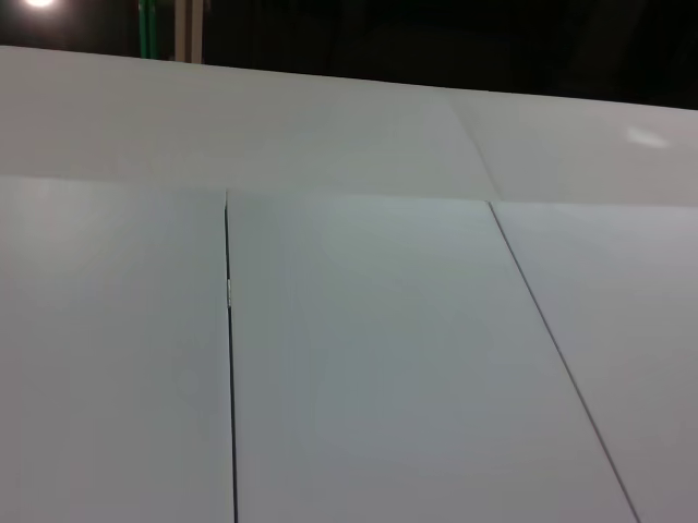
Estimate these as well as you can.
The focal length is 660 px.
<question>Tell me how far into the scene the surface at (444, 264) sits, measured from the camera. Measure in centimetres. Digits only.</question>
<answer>90.1</answer>
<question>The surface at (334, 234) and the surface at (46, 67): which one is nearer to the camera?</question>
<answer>surface at (334, 234)</answer>
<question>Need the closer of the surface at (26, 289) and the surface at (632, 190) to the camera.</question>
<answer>surface at (26, 289)</answer>
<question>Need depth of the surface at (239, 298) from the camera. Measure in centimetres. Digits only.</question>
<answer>77.7</answer>
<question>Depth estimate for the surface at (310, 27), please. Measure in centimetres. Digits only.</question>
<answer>221.3</answer>
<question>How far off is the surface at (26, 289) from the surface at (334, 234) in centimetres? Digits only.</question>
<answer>37.8</answer>
